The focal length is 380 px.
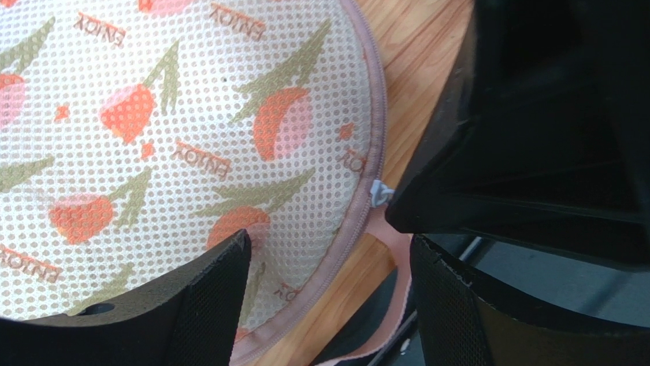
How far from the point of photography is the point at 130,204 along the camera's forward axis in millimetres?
154

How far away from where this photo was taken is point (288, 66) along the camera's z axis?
0.15m

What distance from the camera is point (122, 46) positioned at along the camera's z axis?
0.16m

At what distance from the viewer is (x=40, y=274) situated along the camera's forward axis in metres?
0.15

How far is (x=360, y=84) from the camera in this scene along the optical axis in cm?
15.1

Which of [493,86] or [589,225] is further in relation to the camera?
[589,225]

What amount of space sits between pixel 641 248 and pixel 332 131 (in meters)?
0.10

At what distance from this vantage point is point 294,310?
0.478ft

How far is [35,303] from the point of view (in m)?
0.15

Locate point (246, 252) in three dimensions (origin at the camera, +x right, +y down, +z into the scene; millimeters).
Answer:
(-30, 26, 142)

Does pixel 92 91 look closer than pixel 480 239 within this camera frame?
Yes

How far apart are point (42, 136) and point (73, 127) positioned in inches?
0.53

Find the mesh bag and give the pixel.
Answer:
(155, 130)

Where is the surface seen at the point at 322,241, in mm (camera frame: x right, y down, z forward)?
(-1, 23, 147)

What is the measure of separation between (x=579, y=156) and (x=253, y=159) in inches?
4.34

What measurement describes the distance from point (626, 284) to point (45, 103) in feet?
0.91

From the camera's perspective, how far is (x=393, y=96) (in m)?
0.19
